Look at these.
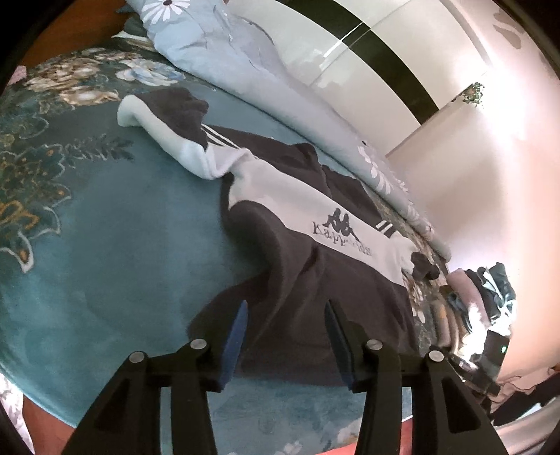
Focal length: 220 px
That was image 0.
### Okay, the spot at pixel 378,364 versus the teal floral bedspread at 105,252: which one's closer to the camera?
The spot at pixel 378,364.

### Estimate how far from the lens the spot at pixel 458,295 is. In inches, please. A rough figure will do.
18 inches.

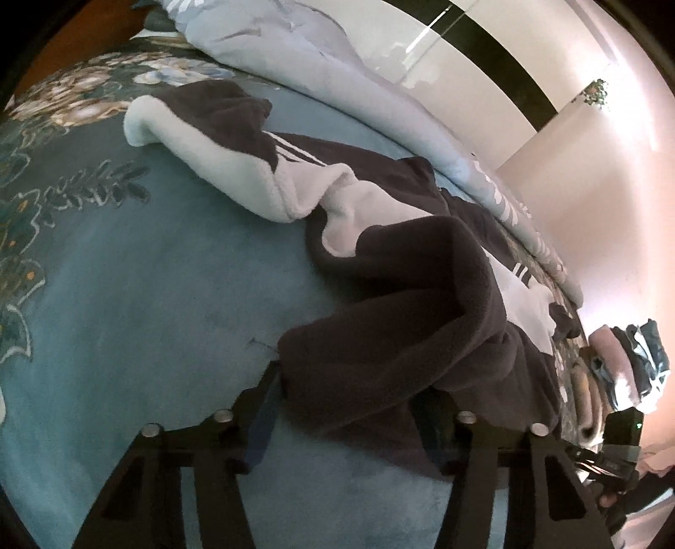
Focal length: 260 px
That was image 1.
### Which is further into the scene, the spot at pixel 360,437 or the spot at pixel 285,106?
The spot at pixel 285,106.

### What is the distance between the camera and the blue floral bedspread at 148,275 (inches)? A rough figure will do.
4 inches.

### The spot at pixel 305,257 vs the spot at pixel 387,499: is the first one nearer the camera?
No.

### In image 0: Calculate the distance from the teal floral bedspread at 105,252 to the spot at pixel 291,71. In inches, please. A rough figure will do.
72 inches.

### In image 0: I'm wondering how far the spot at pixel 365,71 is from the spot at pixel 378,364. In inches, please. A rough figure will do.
80 inches.

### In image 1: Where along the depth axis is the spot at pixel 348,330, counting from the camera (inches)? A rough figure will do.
5 inches.

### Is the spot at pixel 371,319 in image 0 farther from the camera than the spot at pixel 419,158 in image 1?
No.

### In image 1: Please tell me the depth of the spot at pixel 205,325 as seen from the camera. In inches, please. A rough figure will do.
5 inches.

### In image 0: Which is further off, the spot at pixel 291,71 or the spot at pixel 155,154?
The spot at pixel 291,71.

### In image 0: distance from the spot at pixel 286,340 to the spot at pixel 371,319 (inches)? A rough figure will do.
6 inches.

